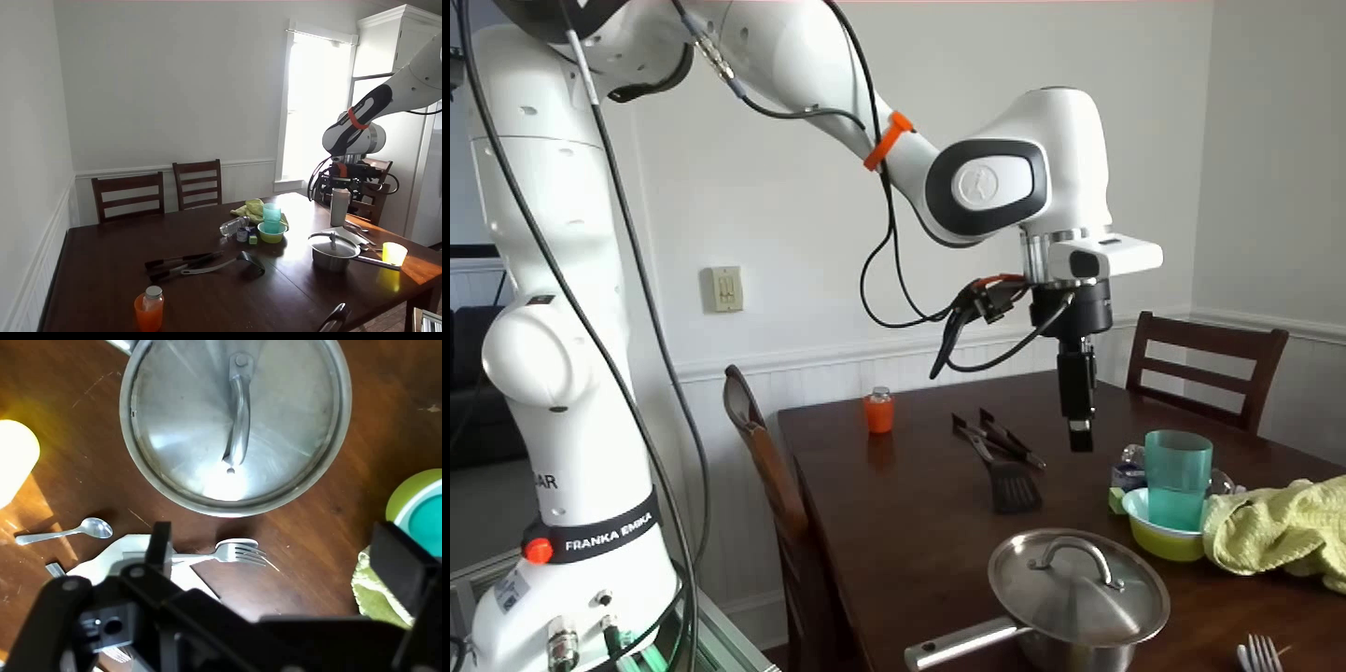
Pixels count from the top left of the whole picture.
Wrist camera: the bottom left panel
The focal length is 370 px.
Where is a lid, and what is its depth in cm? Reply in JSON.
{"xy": [191, 399], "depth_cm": 30.0}
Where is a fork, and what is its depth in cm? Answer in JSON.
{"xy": [233, 553], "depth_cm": 46.8}
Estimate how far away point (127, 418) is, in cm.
31.6
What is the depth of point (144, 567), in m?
0.116
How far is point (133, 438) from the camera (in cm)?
32.4
